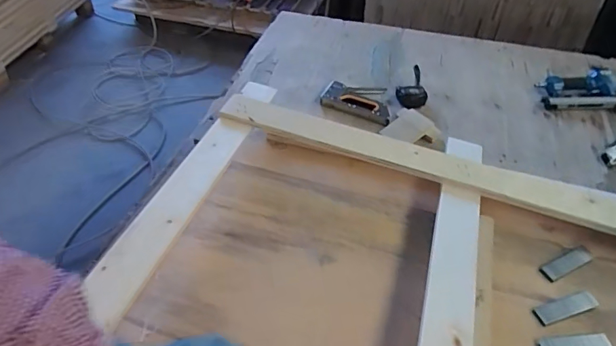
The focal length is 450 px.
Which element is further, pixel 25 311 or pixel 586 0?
pixel 586 0

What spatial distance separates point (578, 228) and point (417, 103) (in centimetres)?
44.6

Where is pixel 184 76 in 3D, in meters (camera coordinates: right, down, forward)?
(-0.597, -0.469, 2.194)

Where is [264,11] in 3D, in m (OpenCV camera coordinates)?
(-0.218, -0.820, 2.293)

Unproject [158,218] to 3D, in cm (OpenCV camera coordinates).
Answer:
(-22.7, 7.0, 68.7)

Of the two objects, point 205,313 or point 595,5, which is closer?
point 205,313

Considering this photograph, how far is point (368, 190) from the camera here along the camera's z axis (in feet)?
2.820

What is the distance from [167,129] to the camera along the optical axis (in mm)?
1961

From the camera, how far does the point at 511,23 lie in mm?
1883

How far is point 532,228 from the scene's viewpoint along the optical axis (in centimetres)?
80.4

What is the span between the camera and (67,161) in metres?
1.824

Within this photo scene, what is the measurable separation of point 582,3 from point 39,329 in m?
2.199

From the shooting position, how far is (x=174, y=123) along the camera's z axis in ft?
6.445

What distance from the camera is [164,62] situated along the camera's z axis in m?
2.195

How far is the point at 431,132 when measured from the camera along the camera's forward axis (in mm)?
1001

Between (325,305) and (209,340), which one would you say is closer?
(209,340)

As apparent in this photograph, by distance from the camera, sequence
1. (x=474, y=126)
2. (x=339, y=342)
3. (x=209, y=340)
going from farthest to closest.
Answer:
(x=474, y=126) → (x=339, y=342) → (x=209, y=340)

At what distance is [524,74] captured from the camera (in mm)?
1193

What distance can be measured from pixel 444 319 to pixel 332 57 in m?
0.795

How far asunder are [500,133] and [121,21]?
2180 millimetres

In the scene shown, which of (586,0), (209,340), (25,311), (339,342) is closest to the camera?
(25,311)

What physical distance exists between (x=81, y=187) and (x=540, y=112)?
5.144ft

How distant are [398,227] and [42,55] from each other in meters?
2.263
